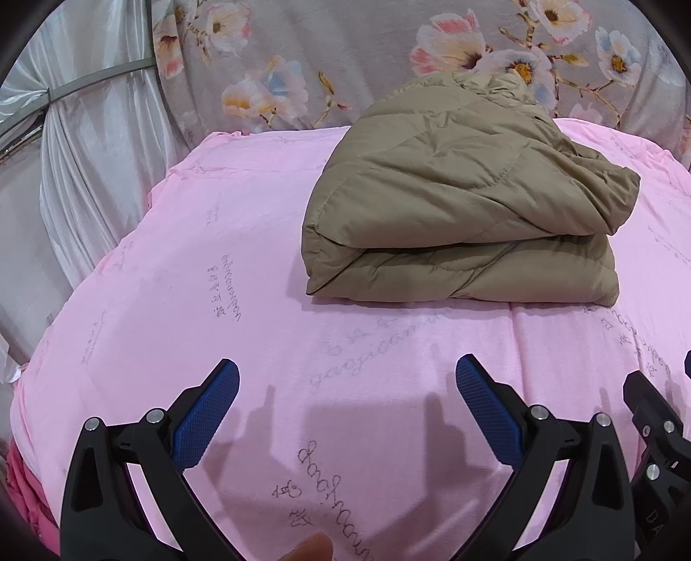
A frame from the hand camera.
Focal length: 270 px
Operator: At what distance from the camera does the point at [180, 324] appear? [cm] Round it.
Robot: 21 centimeters, roughly.
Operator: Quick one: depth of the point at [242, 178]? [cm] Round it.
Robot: Estimated at 45 centimeters.
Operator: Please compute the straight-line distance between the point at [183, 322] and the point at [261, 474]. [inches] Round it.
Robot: Roughly 6 inches in a straight line.
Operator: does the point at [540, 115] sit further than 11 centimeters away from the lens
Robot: Yes
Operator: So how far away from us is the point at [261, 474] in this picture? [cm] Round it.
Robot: Close to 11 centimeters.
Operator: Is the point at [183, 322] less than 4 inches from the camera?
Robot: No
